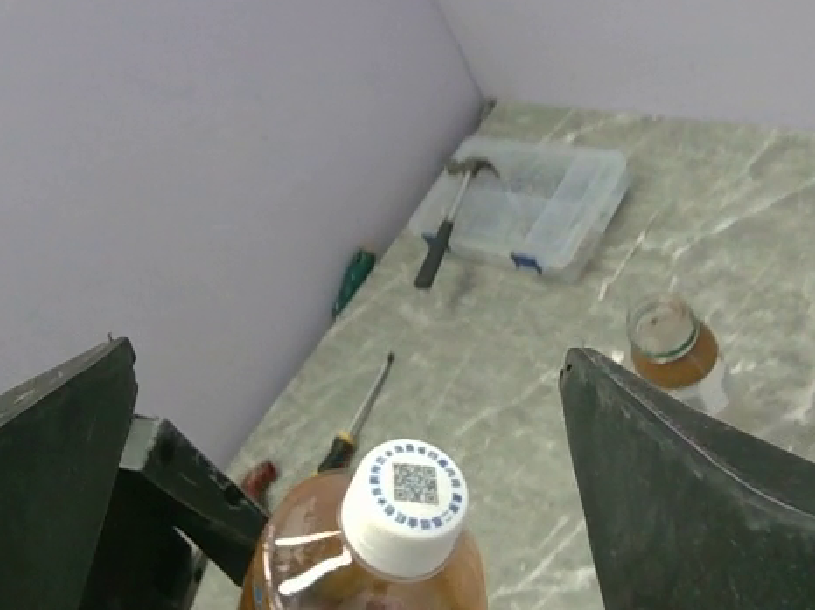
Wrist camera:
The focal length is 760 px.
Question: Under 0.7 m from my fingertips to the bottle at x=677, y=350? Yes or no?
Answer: yes

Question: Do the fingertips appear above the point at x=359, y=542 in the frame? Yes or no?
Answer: yes

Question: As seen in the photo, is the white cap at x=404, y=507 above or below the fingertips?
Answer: below

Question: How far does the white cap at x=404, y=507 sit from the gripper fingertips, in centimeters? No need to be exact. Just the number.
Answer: 5

